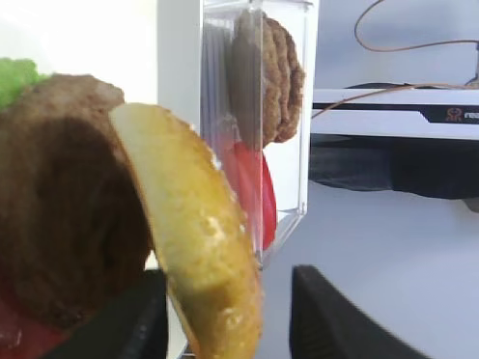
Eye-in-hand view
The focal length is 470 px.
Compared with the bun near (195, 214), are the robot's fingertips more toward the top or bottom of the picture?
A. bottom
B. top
A. bottom
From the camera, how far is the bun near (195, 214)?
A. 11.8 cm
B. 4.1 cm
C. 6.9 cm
A. 11.8 cm
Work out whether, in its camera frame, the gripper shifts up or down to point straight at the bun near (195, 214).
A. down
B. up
B. up
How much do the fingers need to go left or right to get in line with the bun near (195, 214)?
left 0.8 cm
